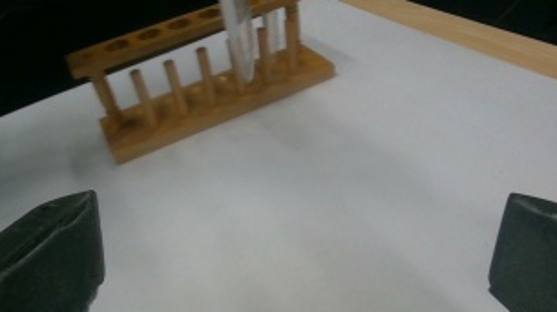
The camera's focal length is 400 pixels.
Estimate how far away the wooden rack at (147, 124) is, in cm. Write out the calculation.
True size ≈ 10.4 cm
Opposite edges: (186, 15), (223, 121)
Apparent size = √((223 − 186)² + (121 − 15)²) = 112 px
Depth = focal length × true size ÷ apparent size = 400 × 10.4 ÷ 112 = 37.1 cm
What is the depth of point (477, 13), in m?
1.359
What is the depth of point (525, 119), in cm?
33.0
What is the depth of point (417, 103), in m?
0.369
